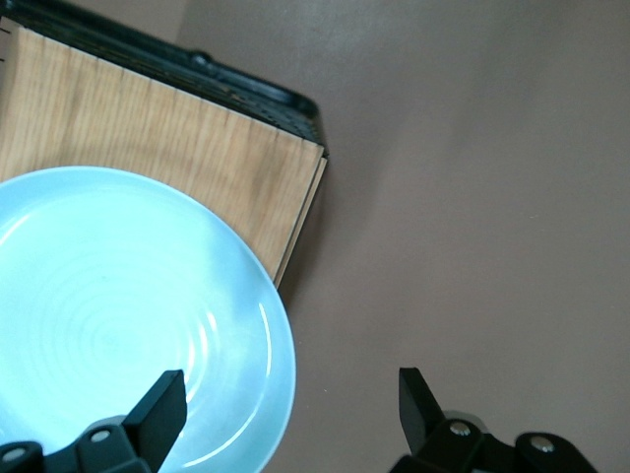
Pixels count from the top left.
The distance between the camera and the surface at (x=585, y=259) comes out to 13.3 inches.
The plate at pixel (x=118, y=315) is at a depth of 7.4 inches.
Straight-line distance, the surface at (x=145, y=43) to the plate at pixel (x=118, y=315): 5.7 inches.
